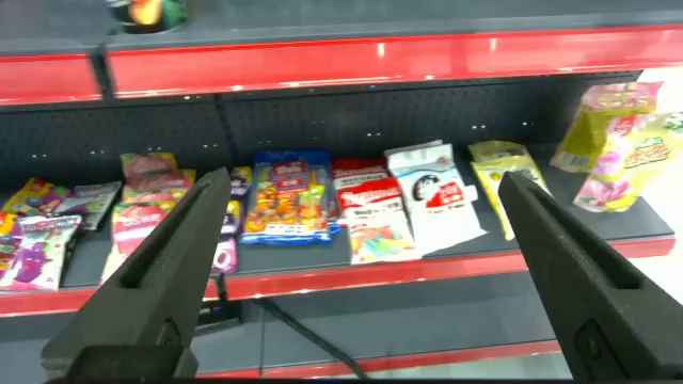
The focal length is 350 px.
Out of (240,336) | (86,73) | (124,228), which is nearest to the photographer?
(86,73)

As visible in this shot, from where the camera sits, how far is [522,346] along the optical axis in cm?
93.2

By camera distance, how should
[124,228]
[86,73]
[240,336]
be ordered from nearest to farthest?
[86,73]
[124,228]
[240,336]

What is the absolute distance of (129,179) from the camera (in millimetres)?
774

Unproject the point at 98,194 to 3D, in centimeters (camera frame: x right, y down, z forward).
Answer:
(-50.8, -1.1, 74.5)

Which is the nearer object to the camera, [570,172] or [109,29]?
[109,29]

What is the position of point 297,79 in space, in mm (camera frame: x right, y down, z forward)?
(-38, -111, 323)

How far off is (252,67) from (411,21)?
0.155 meters

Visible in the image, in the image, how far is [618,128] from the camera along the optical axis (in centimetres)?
60.8

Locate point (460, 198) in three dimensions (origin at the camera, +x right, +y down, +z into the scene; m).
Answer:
(0.237, -0.001, 0.678)

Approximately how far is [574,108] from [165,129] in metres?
0.888

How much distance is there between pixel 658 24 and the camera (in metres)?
0.332

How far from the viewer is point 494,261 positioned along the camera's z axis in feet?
2.137

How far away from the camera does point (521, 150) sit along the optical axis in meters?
0.796

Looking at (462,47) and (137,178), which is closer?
(462,47)

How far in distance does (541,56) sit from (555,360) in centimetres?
98.1

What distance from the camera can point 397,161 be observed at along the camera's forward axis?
28.07 inches

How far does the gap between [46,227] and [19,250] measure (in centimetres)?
5.2

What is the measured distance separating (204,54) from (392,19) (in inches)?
7.02

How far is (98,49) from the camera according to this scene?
30.9cm

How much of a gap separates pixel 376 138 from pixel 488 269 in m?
0.356

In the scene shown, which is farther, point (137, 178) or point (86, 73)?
point (137, 178)

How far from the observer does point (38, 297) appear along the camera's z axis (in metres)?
0.597
